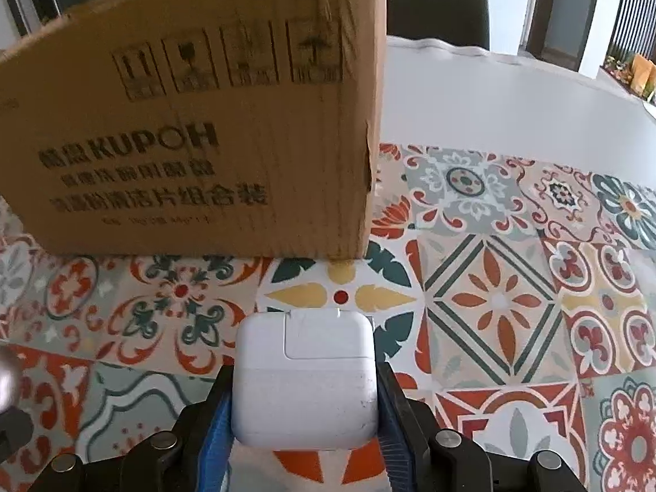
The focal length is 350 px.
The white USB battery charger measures 44mm across.
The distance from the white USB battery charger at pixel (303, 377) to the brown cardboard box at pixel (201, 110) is 101mm.
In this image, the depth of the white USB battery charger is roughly 103mm.
